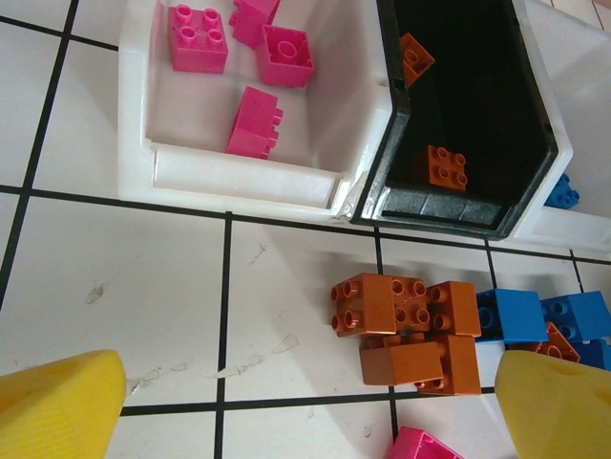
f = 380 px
Is it true that advancing the gripper 9 centimeters would make its fingertips overshoot the pink brick near (x=284, y=64)?
a. No
b. Yes
=> a
After the gripper moves 44 centimeters in its pointing direction, are the fingertips short of the point level with the magenta-pink lego near (x=196, y=32)?
a. No
b. Yes
=> a
As pictured, are the gripper fingers to the right or the left of the pink brick near (x=284, y=64)?
a. left
b. right
=> b
Can you say whether moving the gripper left would take it away from the magenta-pink lego near (x=196, y=32)?
a. No
b. Yes
=> a
